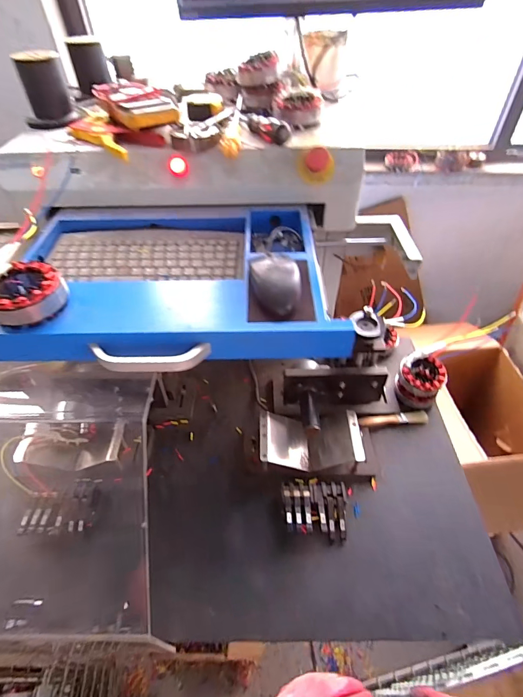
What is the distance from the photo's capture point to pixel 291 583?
56.2cm

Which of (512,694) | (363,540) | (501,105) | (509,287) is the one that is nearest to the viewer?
(363,540)

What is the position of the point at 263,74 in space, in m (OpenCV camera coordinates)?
(0.004, -0.512, 0.693)

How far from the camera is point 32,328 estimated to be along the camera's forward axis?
43.3 centimetres

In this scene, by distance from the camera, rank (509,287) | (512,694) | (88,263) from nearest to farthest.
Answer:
(88,263) < (512,694) < (509,287)

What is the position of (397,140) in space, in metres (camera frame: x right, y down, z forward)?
(0.564, -0.865, 1.545)

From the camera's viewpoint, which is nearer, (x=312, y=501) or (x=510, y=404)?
(x=312, y=501)

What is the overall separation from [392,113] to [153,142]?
4.201 feet

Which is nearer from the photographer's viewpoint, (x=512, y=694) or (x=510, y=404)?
(x=512, y=694)

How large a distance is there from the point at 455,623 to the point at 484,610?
5.1cm

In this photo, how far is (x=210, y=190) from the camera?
1.968 ft

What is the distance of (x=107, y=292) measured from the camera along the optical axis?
0.50 meters

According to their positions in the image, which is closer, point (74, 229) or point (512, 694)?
point (74, 229)

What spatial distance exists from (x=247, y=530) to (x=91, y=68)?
954 millimetres

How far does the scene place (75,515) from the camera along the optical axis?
615mm

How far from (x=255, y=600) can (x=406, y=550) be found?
25.6cm

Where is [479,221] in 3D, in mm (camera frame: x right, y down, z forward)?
(793, -464, 1354)

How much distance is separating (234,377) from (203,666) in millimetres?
907

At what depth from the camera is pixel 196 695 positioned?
1062 millimetres

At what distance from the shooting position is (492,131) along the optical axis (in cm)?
125.8

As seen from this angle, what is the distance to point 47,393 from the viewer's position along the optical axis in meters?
0.83

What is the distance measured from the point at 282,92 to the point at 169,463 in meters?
0.72

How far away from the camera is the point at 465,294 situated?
5.010 feet
